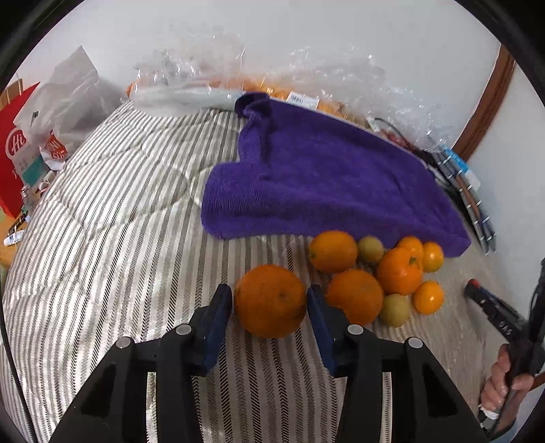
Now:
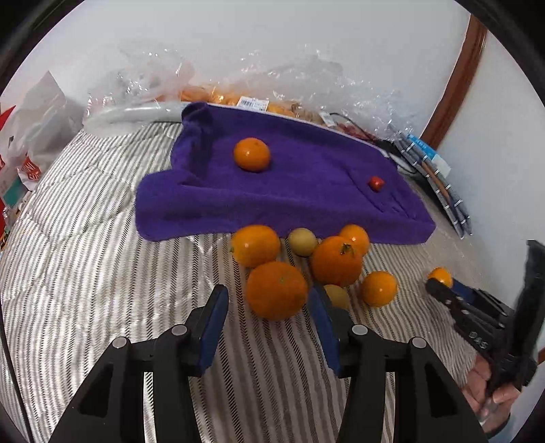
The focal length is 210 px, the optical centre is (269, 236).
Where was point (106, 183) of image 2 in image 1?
[154, 168]
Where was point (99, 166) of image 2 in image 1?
[143, 149]
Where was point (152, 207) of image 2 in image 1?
[226, 202]
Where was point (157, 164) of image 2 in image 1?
[214, 153]
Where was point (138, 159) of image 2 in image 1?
[190, 146]
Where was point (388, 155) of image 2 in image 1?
[427, 166]
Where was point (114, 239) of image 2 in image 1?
[172, 232]
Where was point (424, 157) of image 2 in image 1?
[459, 171]
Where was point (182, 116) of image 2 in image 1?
[238, 104]
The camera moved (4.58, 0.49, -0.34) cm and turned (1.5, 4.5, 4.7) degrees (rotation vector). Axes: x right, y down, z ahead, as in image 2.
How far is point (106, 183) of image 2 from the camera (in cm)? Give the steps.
Match in image 1: (154, 168)
Lens distortion: too large to triangulate
Depth by eye ~ 17.0 cm
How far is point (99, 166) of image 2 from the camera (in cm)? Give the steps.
Match in image 1: (143, 149)
Lens distortion: too large to triangulate
Depth by eye ~ 18.2 cm
